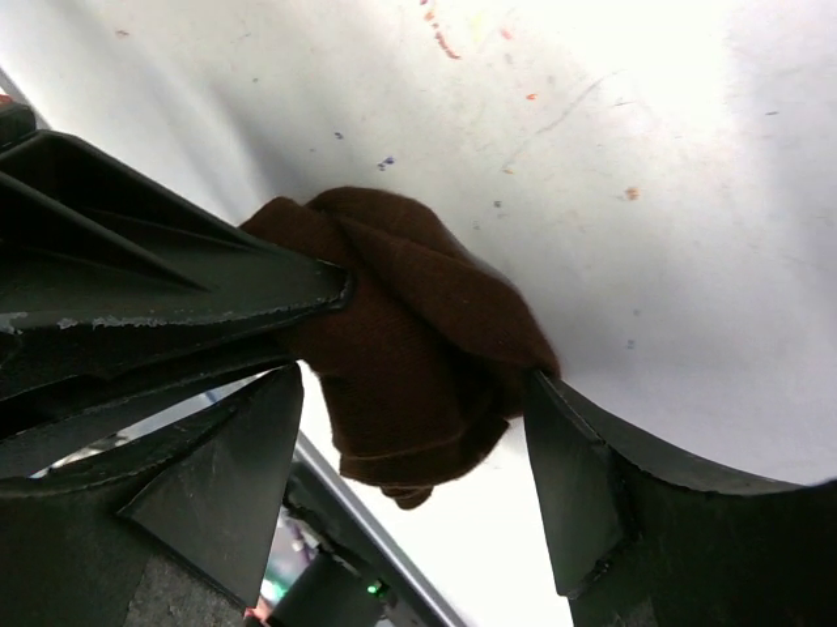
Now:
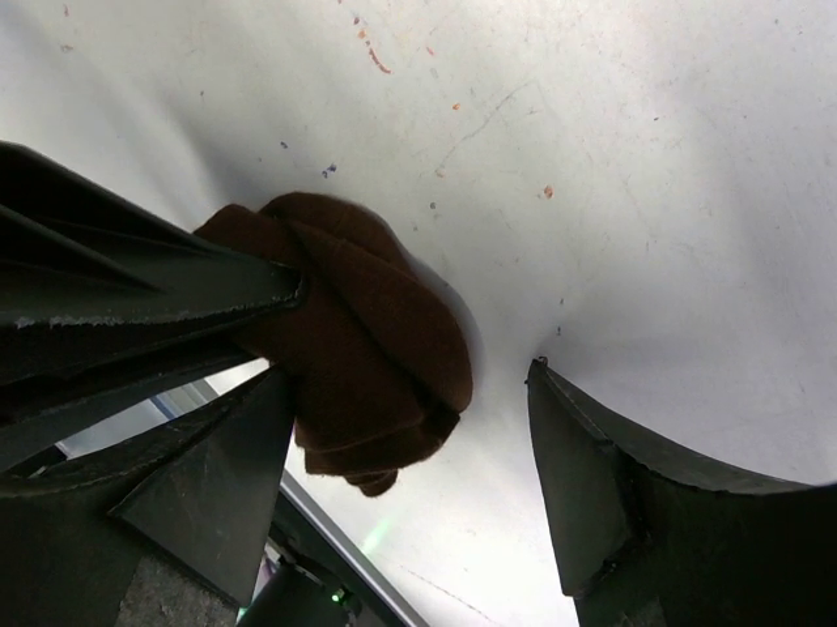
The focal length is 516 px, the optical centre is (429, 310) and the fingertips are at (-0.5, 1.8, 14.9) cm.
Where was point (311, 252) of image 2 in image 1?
[362, 250]
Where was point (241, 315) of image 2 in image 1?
[285, 316]
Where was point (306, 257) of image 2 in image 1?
[356, 256]
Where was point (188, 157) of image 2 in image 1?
[237, 146]
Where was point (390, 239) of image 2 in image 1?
[448, 238]
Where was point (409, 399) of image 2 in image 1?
[451, 411]
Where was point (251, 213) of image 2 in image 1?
[299, 207]
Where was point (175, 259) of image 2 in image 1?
[221, 255]
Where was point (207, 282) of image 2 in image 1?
[252, 282]
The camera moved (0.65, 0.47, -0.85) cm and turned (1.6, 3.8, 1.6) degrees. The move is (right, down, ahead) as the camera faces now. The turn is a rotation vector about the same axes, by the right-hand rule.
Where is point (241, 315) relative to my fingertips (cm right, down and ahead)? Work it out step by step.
Same point in image 1: (285, 316)
Lens distortion: small
Without the rotation = (285, 316) rotated by (-1.6, -3.8, -1.6) degrees = (248, 335)
Disparity in y = 335 - 315 = 20 px
Pixels from centre = 335 - 310 = 25 px
Depth = (focal length * move down - pixels from centre * move ahead) / disparity = (516 * 0.47 - 25 * (-0.85)) / 20 = (242.52 - (-21.25)) / 20 = 263.77 / 20 = 13.2 cm
Right of the camera = (x - centre x) * depth / focal length = (241 - 429) * 13.2 / 516 = -4.8 cm
Down from the camera = (y - centre y) * depth / focal length = (315 - 310) * 13.2 / 516 = 0.1 cm
Offset = (right, down, depth) - fingertips = (-4.8, 0.1, 13.2) - (-0.5, 1.8, 14.9) = (-4.3, -1.7, -1.7) cm
Between the fingers? no
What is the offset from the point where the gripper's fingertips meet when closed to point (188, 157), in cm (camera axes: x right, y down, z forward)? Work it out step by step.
Same point in image 1: (237, 146)
Lens distortion: small
Without the rotation = (237, 146) rotated by (-1.6, -3.8, -1.6) degrees = (194, 163)
Disparity in x = 194 - 188 = 6 px, too small to triangulate
Depth: about 17.3 cm
Right of the camera = (x - centre x) * depth / focal length = (188 - 429) * 17.3 / 516 = -8.1 cm
Down from the camera = (y - centre y) * depth / focal length = (157 - 310) * 17.3 / 516 = -5.1 cm
Offset = (right, down, depth) - fingertips = (-8.1, -5.1, 17.3) - (-0.5, 1.8, 14.9) = (-7.6, -6.9, 2.4) cm
Between the fingers? no
